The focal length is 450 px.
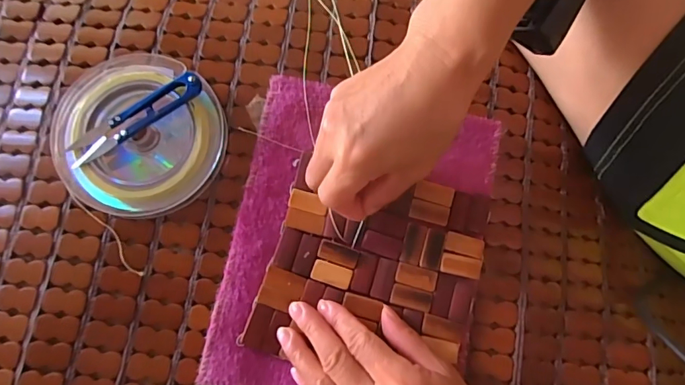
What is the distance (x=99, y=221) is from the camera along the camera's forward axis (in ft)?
1.040

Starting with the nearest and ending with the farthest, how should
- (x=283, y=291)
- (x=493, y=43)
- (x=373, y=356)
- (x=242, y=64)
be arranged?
(x=493, y=43) → (x=373, y=356) → (x=283, y=291) → (x=242, y=64)

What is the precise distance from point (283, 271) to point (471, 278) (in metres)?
0.131

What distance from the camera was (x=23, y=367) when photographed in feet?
0.984

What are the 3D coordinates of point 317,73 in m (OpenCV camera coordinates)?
(-0.019, -0.091, 0.346)

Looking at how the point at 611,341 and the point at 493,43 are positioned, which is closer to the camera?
the point at 493,43

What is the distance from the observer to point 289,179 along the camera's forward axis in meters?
0.328

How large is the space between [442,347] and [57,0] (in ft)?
1.300

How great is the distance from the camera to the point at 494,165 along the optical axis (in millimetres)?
340

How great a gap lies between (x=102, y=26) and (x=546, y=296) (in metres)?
0.393

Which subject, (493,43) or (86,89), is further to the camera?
(86,89)

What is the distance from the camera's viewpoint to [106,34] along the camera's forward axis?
0.352 meters

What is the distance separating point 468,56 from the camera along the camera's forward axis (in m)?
0.236

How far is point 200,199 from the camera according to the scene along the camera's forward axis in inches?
12.88

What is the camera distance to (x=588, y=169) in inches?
14.13

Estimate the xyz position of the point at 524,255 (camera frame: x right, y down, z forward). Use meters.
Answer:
(0.132, 0.045, 0.329)

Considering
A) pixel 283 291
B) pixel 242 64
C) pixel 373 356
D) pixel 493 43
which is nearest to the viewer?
pixel 493 43

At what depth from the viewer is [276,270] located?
1.027 feet

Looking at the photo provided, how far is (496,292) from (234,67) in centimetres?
25.5

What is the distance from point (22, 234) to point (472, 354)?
1.072 ft

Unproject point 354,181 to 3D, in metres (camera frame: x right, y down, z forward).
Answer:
(0.007, -0.006, 0.259)

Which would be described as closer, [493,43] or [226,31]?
[493,43]

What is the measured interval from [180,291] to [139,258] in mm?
37
